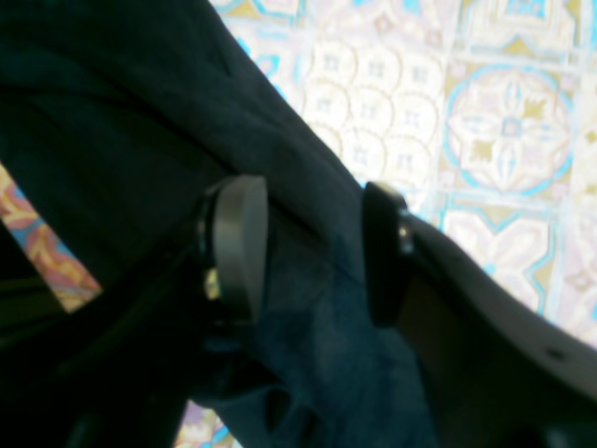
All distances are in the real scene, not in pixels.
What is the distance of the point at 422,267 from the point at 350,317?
113mm

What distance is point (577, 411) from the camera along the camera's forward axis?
0.139 feet

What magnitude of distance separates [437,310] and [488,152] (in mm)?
177

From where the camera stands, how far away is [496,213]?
0.207 m

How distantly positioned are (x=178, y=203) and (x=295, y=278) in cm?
7.3

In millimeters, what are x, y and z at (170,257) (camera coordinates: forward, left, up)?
(78, 29, -8)

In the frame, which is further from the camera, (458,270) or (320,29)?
(320,29)

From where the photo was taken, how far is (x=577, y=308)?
203 millimetres

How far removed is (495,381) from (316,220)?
133 mm

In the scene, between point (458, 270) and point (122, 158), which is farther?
point (122, 158)

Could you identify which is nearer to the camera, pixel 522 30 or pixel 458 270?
pixel 458 270

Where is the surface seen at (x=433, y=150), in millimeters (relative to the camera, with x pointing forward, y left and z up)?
(210, -84, 45)

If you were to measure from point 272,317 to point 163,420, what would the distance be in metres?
0.105

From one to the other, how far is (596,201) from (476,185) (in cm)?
7.8

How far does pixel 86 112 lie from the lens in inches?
7.30

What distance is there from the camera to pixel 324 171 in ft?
0.639

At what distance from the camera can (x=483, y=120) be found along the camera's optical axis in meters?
0.212

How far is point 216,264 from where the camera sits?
0.085 metres

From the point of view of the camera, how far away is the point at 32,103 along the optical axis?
19.1 centimetres

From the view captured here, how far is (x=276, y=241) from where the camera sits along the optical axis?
0.596 ft

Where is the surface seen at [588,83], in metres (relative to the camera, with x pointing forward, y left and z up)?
(0.214, -0.188, 0.091)
